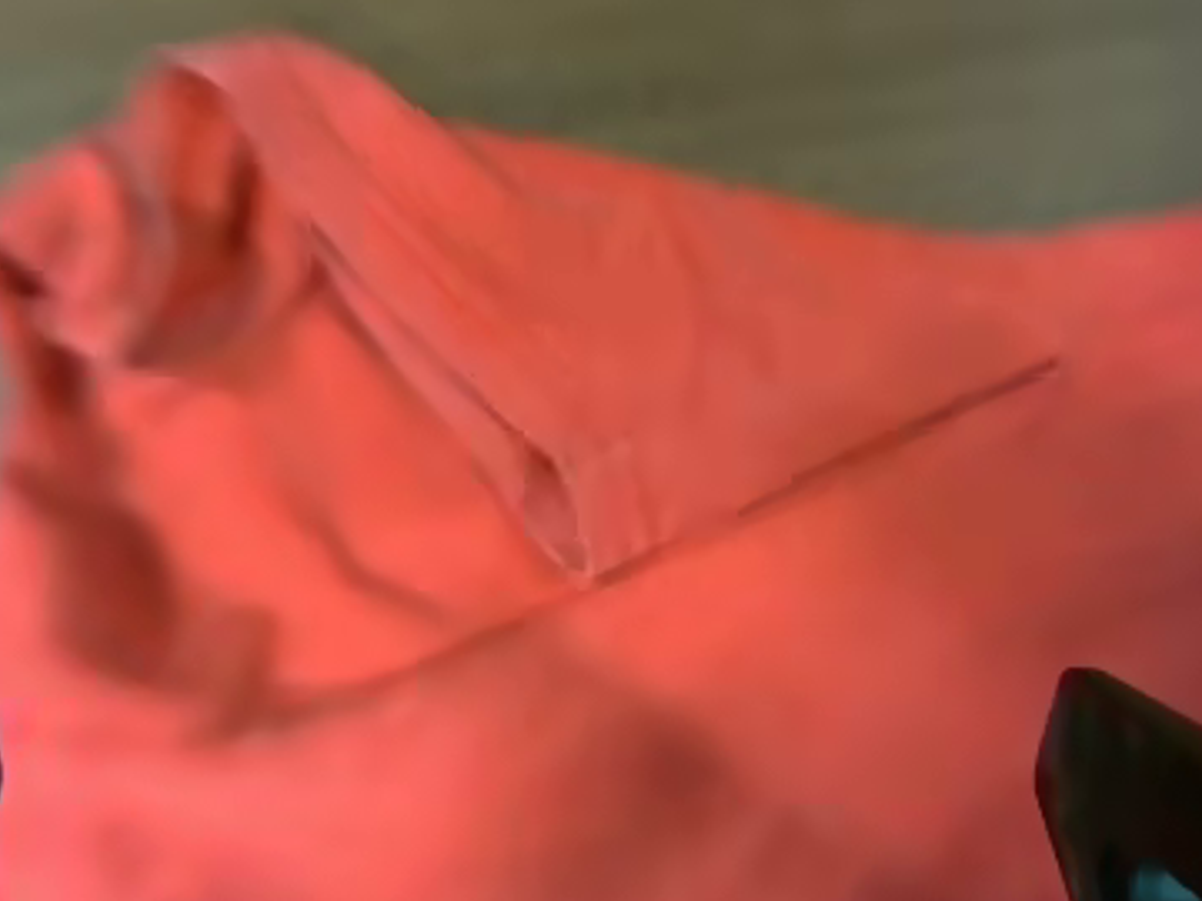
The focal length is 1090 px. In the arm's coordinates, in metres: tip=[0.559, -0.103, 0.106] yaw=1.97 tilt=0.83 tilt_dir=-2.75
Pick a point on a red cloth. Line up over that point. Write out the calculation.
Red cloth: pixel (585, 498)
Spot straight below the gripper: (510, 743)
Gap right in the image ~ 0.014 m
Gap up in the image ~ 0.046 m
Image right, in the arm's axes = (cos(yaw), sin(yaw)) = (cos(1.97), sin(1.97)) = (-0.389, 0.921)
Image up, in the arm's axes = (-sin(yaw), cos(yaw)) = (-0.921, -0.389)
Move = gap right * image right + gap up * image up = 0.014 * (-0.389, 0.921) + 0.046 * (-0.921, -0.389) = (-0.048, -0.005) m
Target = tip + move = (0.559, -0.103) + (-0.048, -0.005) = (0.511, -0.108) m
Distance to move = sqrt((-0.048)**2 + (-0.005)**2) = 0.048 m
Lined up before moving (within 0.02 m)? 0.048 >= 0.02, so no
